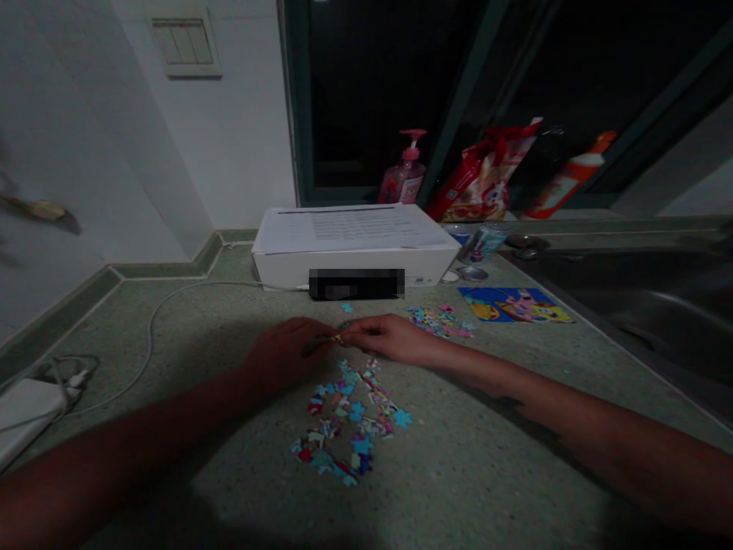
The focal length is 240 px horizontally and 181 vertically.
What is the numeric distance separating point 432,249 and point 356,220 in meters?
0.17

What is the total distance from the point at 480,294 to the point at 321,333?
34.1 centimetres

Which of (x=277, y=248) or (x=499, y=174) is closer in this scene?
(x=277, y=248)

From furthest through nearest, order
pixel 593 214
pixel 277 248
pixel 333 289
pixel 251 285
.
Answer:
pixel 593 214 → pixel 333 289 → pixel 251 285 → pixel 277 248

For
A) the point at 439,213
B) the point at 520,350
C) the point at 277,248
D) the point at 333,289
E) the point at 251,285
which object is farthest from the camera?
the point at 439,213

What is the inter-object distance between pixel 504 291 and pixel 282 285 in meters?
0.43

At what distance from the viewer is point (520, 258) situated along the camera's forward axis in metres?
0.64

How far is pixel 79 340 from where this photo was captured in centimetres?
29.2

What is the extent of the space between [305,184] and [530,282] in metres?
0.59

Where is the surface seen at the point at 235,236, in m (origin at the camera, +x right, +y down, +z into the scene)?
(-0.352, -0.139, 0.580)

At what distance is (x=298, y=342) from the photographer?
282 mm

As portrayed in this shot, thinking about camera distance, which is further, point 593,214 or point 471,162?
point 593,214

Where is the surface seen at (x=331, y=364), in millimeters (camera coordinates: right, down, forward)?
(-50, 164, 328)

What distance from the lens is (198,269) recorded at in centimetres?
43.4

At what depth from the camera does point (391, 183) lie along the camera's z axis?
1.858 ft

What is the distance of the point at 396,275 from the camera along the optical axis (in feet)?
1.45

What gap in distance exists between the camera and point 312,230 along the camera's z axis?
429mm

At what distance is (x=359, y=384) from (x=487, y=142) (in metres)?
0.66

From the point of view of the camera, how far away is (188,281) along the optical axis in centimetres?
44.2

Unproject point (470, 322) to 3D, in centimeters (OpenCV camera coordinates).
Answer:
(16.6, 10.4, 44.2)

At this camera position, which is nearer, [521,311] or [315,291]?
[315,291]

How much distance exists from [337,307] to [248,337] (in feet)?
0.54

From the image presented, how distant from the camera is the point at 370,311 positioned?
1.427 feet
